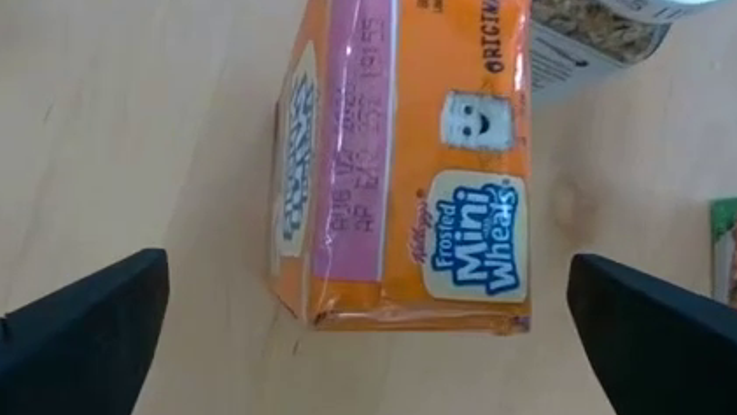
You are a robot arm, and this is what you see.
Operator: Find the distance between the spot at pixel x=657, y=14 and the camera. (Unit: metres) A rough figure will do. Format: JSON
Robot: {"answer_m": 0.14}
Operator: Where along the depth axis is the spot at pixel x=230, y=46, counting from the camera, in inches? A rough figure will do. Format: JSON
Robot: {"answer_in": 8}
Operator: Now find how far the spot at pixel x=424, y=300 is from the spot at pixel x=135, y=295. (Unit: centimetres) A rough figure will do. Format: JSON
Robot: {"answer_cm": 5}
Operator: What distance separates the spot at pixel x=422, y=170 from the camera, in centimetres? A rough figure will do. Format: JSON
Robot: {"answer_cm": 10}
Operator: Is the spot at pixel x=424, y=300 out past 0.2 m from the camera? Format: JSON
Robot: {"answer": false}
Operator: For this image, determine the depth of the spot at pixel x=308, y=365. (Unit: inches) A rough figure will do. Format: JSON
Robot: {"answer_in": 8}
